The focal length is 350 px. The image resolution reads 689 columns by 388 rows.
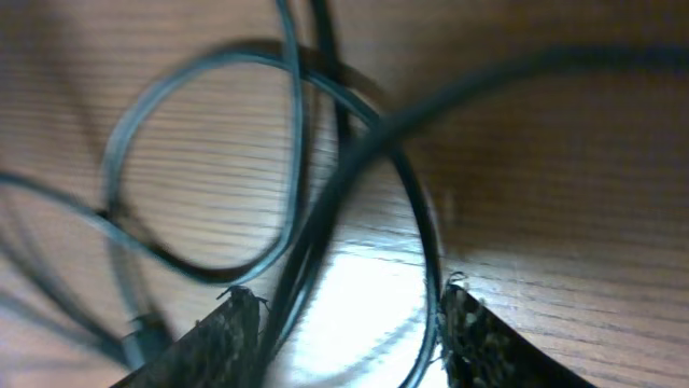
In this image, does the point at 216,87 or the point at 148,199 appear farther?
the point at 148,199

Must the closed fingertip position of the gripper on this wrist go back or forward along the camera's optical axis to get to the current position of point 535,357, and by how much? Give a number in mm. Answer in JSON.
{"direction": "back", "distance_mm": 37}

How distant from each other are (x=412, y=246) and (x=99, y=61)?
135 mm

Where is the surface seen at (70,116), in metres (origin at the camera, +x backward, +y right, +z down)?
(-0.143, -0.112, -0.031)

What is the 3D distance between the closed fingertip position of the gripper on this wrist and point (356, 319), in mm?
34

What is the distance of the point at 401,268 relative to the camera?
4.59 inches

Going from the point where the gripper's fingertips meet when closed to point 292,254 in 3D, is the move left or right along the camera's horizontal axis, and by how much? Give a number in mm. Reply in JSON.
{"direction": "left", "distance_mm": 18}

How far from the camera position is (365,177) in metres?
0.112

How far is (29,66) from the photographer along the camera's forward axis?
143 millimetres

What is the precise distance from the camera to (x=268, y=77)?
11.4 centimetres

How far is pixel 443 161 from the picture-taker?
4.09 inches

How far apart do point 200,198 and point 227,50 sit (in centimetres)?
5.5

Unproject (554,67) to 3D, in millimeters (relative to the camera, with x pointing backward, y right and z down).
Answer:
(-90, 56, -32)

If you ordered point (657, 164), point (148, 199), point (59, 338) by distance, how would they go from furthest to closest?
point (59, 338) > point (148, 199) > point (657, 164)

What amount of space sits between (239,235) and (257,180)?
0.078 ft

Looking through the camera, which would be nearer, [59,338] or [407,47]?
[407,47]

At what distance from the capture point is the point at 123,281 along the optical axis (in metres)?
0.159

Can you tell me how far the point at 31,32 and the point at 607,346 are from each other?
0.766 ft

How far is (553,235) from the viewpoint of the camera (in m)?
0.100

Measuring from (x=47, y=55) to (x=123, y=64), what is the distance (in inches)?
1.51

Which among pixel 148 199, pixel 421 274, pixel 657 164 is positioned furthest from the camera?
pixel 148 199

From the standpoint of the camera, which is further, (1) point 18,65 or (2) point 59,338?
(2) point 59,338

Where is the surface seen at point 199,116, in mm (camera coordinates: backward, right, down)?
(-125, -51, -27)

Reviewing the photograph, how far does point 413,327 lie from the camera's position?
0.120 m

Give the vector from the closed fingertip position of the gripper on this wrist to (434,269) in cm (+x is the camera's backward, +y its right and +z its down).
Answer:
(-1.8, 3.0, -1.0)

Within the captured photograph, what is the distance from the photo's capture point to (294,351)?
0.139 metres
